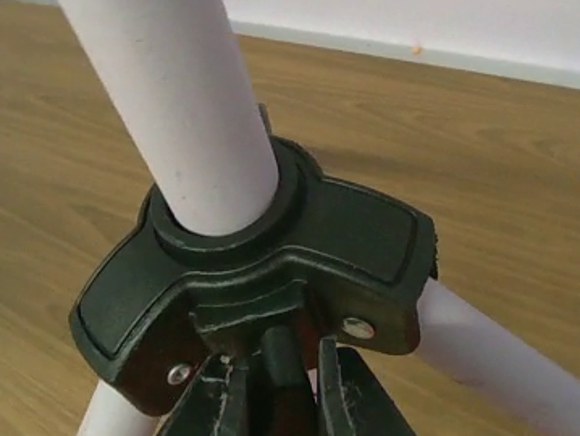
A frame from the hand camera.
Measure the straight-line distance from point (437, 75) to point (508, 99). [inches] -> 2.3in or so.
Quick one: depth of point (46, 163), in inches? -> That's 19.8in.
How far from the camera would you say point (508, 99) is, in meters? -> It's about 0.440m away.
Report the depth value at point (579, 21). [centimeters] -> Somewhere near 42.8cm.
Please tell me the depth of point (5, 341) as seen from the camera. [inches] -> Close to 15.8in.
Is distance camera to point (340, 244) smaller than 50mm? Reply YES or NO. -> NO.
